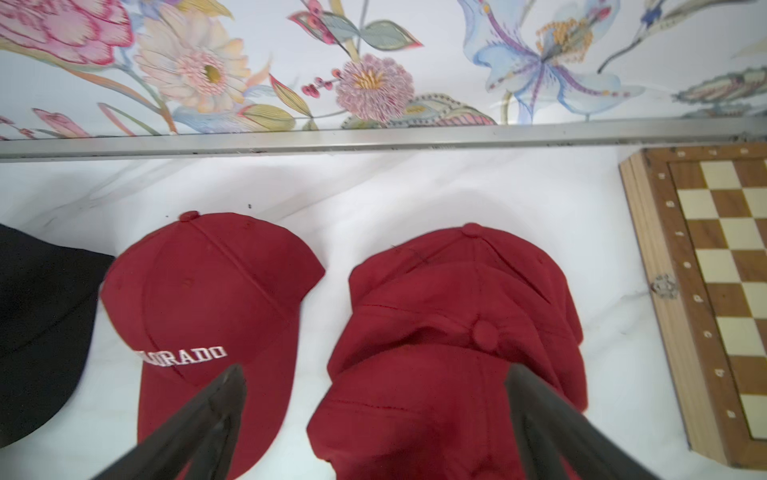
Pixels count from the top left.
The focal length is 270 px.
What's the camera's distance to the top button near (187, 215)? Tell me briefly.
I'd say 8.9 in.
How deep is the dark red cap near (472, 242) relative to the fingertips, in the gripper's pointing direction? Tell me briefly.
4.6 in from the fingertips.
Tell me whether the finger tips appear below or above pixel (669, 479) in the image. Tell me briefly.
The finger tips appear above pixel (669, 479) in the image.
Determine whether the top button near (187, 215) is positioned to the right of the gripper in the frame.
No.
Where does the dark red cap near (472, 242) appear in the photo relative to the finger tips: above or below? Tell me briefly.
In the photo, the dark red cap near (472, 242) is above the finger tips.
